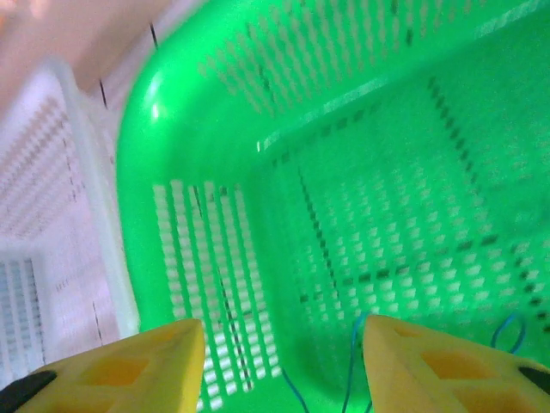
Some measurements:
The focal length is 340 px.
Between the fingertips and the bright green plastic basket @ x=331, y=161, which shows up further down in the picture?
the fingertips
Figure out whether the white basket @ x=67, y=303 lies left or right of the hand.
left
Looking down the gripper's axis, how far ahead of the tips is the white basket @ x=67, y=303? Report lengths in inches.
9.9
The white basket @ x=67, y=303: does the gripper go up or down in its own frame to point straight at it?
down
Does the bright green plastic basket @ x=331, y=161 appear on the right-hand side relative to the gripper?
yes
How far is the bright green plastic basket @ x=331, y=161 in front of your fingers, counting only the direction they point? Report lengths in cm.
14.8
